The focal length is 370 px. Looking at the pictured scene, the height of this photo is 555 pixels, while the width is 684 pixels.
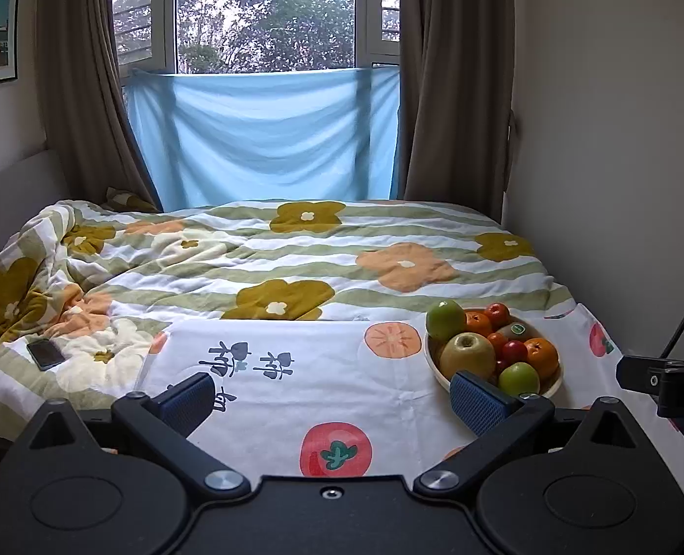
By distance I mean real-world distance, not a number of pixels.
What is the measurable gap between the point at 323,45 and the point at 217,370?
1.55 m

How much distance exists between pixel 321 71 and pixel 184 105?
667mm

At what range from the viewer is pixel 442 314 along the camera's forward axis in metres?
0.46

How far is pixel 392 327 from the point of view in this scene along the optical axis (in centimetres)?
55.0

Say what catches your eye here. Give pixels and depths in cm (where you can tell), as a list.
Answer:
- bowl [554, 380]: 40.3 cm
- flowered duvet [289, 266]: 106.6 cm
- window [265, 11]
- phone [46, 353]: 68.6 cm

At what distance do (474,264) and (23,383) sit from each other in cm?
129.6

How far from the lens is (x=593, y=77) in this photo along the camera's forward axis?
2.792 feet

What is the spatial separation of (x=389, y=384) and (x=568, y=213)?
1.09 metres

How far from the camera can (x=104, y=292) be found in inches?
37.11

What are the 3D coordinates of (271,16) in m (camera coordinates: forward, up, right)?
(1.340, 1.203, -0.310)

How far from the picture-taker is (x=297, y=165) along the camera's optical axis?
66.84 inches

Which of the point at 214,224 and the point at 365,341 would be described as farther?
the point at 214,224

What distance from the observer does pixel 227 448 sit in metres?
0.35

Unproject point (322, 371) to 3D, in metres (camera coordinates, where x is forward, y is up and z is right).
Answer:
(0.466, -0.123, -0.025)

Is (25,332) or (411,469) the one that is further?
(25,332)

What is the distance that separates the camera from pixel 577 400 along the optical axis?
15.85 inches

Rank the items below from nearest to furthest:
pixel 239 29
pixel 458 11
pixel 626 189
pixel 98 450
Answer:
pixel 98 450 < pixel 626 189 < pixel 458 11 < pixel 239 29

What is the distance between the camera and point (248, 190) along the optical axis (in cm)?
172.1
